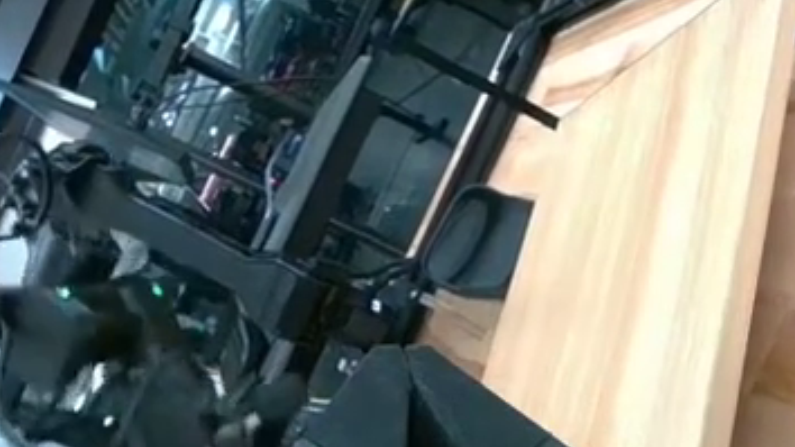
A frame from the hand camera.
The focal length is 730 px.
sideways move needed to align with the shelf board at (663, 227), in centimetres? Use a full sentence. Answer: Relative to the jaws, the side-to-side position of the shelf board at (663, 227) is 13.8cm to the right.
Looking down the gripper's axis, how far ahead of the tips is the shelf board at (663, 227), in centimetres? Use a full sentence. Answer: For the fingertips to be even with the shelf board at (663, 227), the arm must advance 22.3cm.
